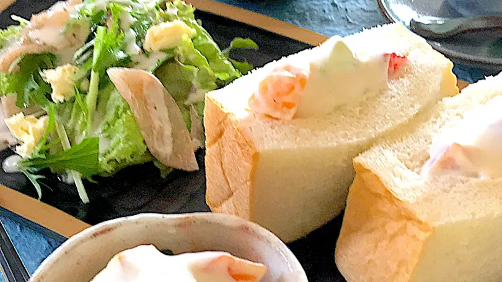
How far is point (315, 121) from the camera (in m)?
0.340
